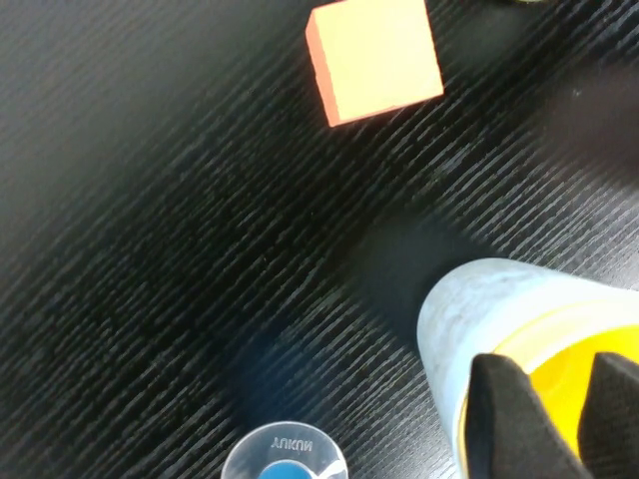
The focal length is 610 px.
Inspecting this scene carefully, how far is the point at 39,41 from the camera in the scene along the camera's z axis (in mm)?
242

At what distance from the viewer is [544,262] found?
26.5 centimetres

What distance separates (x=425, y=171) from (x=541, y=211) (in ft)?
0.177

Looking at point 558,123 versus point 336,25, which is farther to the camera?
point 558,123

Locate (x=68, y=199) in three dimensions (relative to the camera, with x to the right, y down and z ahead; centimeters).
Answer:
(-10.2, -1.9, 24.6)

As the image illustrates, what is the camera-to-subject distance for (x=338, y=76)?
0.683 ft

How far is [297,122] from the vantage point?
0.826 ft

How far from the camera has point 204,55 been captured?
24.8cm

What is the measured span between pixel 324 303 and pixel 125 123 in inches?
4.34

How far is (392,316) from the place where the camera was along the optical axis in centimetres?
26.2

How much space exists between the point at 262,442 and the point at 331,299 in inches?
2.62

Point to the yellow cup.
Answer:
(560, 355)

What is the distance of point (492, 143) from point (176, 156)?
133mm

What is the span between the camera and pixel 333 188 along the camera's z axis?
0.255 metres

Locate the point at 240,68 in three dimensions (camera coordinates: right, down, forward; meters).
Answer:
(-0.033, -0.072, 0.249)

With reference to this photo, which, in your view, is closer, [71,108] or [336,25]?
[336,25]

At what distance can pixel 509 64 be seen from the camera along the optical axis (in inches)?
10.19
